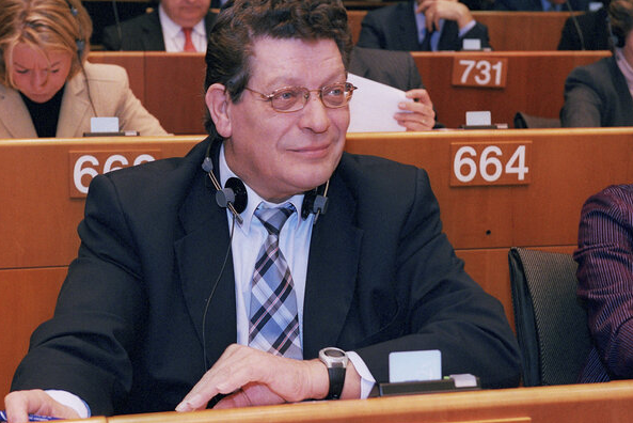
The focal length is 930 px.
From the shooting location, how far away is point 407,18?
15.6ft

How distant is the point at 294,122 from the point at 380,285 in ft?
1.01

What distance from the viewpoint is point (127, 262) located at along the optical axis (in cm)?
148

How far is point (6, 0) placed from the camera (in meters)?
2.86

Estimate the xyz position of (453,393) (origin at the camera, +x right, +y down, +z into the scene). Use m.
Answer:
(0.12, 0.16, 0.83)

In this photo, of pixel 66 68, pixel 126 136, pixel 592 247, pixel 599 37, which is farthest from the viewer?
pixel 599 37

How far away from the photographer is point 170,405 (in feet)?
4.85

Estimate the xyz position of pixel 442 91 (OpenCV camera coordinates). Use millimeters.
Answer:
(538, -513, 4001)

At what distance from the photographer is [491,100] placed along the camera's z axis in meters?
4.04

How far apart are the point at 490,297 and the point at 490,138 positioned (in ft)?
2.48

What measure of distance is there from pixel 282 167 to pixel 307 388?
38 centimetres

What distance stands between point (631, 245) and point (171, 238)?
882 mm

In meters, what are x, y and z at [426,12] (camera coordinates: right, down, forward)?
(0.55, -1.00, 4.71)

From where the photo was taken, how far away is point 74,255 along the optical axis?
2.02 metres

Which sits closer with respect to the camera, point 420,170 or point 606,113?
point 420,170

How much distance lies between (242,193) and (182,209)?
104mm

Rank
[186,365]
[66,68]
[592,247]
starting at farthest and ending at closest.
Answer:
[66,68]
[592,247]
[186,365]

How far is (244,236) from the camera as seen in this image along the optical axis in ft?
5.12

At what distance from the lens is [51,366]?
1.27 metres

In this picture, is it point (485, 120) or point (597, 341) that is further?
point (485, 120)

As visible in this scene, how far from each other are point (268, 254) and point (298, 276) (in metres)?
0.06

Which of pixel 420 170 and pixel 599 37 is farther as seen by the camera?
pixel 599 37

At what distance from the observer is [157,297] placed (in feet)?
4.82
